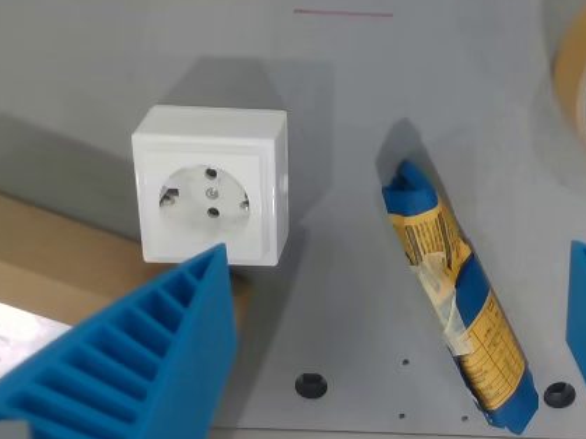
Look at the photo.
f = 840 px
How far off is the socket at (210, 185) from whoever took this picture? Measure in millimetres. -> 387
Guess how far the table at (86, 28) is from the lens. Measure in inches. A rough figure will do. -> 15
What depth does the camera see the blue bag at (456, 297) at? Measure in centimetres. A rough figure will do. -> 42
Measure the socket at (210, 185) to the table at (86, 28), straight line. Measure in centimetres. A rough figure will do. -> 9
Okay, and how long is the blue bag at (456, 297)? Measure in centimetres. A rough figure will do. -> 16
